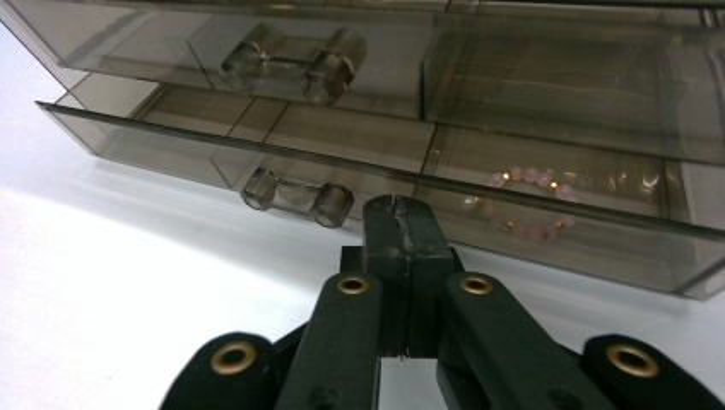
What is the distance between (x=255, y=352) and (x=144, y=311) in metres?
0.09

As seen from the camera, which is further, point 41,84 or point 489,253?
point 41,84

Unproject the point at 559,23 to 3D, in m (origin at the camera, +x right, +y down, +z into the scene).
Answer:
(0.037, -0.034, 0.069)

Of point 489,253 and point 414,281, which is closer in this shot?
point 414,281

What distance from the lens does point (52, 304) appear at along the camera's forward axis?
12.9 centimetres

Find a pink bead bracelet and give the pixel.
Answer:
(527, 200)

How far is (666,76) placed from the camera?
0.228ft

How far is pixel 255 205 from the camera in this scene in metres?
0.13

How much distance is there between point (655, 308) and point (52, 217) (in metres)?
0.22

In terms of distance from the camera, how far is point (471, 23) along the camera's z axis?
0.245ft

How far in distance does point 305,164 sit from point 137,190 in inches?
3.79

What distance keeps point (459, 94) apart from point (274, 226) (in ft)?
0.26

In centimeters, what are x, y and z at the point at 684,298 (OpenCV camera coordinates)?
(8.8, 2.6, 10.1)

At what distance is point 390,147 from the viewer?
139mm

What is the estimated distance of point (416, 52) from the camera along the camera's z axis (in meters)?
0.09

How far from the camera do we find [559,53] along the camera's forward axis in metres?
0.07

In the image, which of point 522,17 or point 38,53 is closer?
point 522,17

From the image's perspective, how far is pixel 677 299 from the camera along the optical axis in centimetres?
10.1
